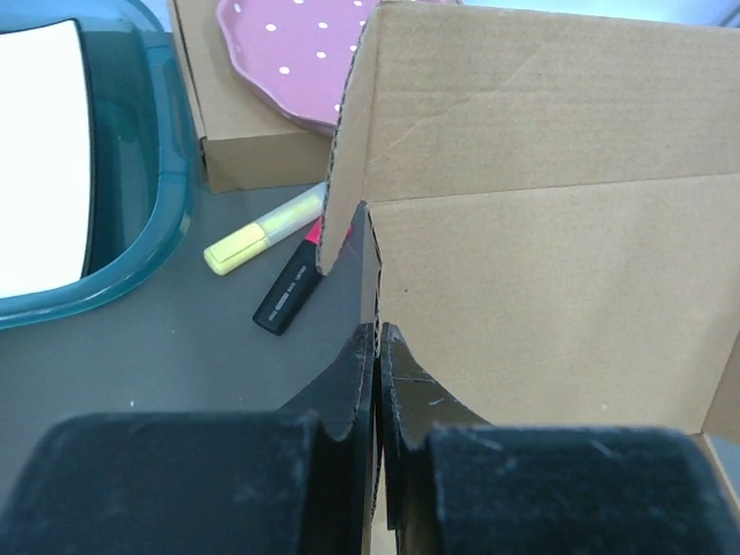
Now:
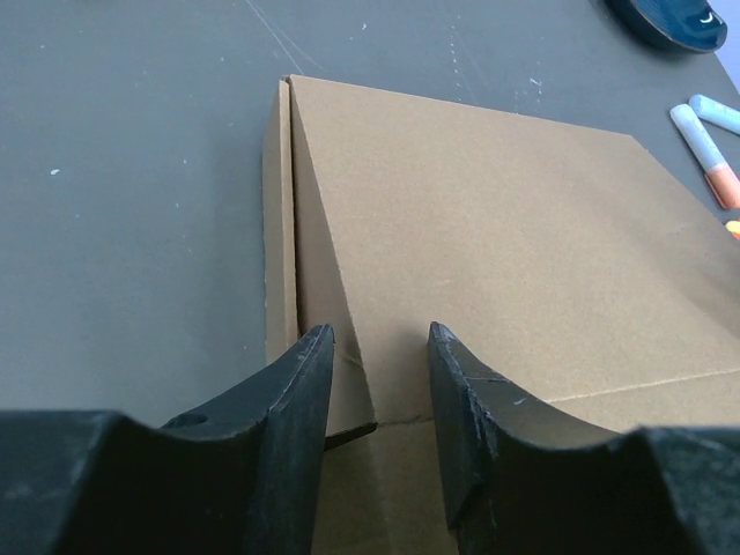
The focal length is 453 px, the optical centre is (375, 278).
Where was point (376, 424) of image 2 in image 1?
moved
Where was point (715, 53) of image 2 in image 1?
out of view
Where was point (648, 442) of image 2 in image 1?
on the gripper
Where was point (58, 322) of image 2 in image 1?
out of view
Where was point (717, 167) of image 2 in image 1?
out of view
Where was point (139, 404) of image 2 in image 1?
out of view
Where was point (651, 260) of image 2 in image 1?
out of view
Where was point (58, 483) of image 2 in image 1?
on the gripper
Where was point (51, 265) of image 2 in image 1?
out of view
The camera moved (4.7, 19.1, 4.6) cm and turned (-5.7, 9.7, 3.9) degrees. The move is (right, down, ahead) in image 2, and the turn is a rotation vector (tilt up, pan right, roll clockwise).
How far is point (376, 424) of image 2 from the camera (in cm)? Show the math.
Same point in image 1: it moved, so can't triangulate
Depth ≈ 12.8 cm
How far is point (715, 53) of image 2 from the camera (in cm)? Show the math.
Same point in image 1: out of view, so can't triangulate
Depth ≈ 54.4 cm
